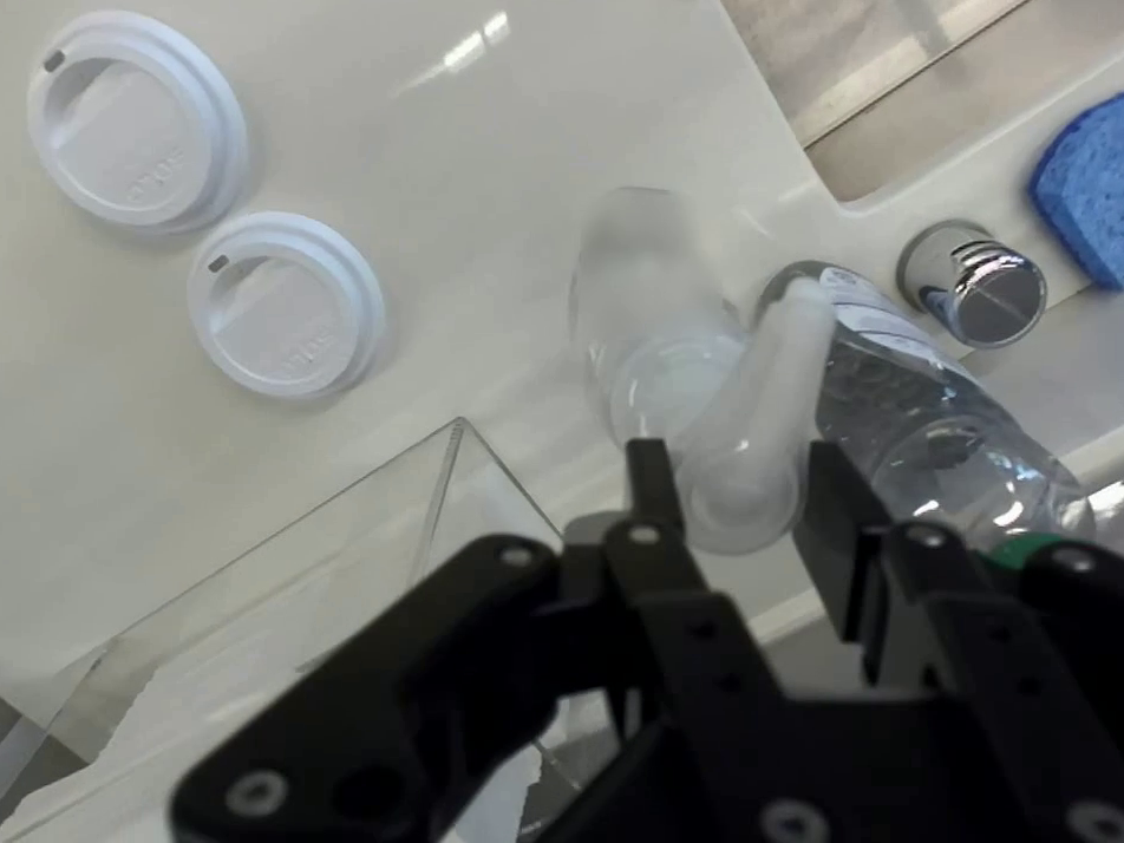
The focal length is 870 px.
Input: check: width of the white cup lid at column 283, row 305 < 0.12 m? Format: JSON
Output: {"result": true}
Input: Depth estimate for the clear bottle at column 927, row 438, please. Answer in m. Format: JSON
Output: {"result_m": 0.253}
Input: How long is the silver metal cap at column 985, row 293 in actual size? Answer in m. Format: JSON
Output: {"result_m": 0.065}
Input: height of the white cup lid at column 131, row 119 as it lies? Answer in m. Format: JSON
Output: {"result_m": 0.019}
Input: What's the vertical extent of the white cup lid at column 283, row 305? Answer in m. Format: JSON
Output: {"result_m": 0.018}
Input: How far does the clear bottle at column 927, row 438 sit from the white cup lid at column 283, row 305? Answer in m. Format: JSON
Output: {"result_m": 0.282}
